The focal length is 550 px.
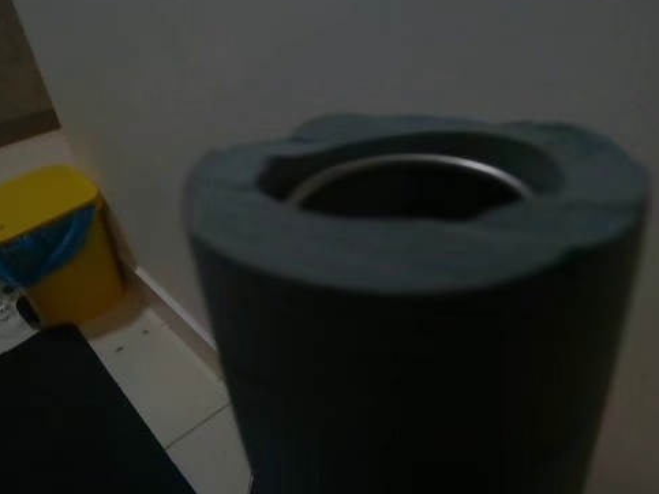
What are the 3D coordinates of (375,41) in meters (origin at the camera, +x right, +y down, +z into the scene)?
(0.032, -0.144, 0.380)

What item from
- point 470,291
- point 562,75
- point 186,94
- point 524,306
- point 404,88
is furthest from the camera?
point 186,94

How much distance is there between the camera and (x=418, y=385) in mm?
77

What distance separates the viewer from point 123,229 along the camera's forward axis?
1.097 metres

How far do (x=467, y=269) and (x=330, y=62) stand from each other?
376mm

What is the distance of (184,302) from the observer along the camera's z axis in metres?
1.013

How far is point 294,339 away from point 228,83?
507 mm

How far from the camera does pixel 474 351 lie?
84 millimetres

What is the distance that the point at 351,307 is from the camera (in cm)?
7.4

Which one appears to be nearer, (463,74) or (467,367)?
(467,367)

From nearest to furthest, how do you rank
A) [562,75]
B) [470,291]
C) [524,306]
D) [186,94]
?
1. [470,291]
2. [524,306]
3. [562,75]
4. [186,94]

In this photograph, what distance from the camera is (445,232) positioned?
0.084m

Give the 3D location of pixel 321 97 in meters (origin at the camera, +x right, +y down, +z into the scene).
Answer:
(-0.007, -0.124, 0.452)

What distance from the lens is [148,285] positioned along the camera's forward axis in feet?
3.675

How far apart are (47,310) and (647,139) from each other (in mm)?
1117

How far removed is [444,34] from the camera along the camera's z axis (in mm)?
336

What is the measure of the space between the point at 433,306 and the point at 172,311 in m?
1.047

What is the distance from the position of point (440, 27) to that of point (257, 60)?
21.1cm

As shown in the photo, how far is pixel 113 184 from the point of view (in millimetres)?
1009

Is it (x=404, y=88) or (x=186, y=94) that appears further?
(x=186, y=94)

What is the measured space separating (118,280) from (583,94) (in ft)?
3.561

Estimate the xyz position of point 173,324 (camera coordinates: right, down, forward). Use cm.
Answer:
(-30.5, 15.0, 109.7)

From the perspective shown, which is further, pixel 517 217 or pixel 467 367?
pixel 517 217
